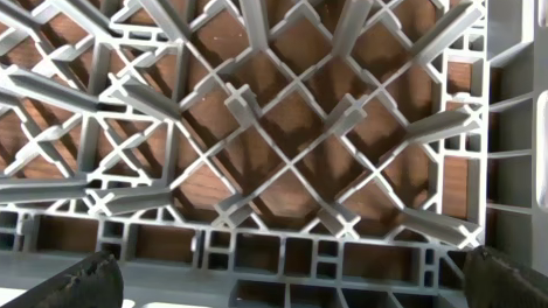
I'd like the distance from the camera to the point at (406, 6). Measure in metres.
0.258
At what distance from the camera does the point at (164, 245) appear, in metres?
0.255
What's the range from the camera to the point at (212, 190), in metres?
0.256
